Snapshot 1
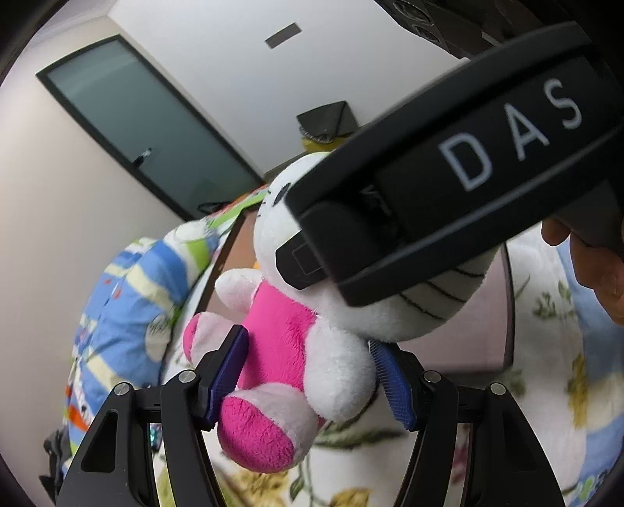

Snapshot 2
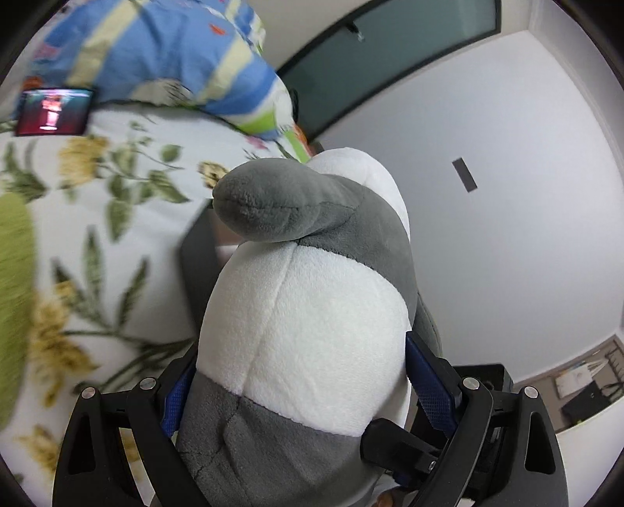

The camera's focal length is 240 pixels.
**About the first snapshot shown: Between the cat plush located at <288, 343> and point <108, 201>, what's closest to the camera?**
The cat plush located at <288, 343>, it seems.

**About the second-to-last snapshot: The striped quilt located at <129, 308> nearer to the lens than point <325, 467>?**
no

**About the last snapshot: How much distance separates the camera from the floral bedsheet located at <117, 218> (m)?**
The depth is 0.216 m.

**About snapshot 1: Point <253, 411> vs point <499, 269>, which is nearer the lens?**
Point <253, 411>.

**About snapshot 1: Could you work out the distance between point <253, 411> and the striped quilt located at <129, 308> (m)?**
Roughly 0.509 m in a straight line.

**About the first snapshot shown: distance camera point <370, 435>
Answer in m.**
I'd estimate 0.163 m.

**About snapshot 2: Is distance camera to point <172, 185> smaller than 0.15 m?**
no

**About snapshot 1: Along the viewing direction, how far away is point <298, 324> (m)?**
About 0.112 m from the camera.

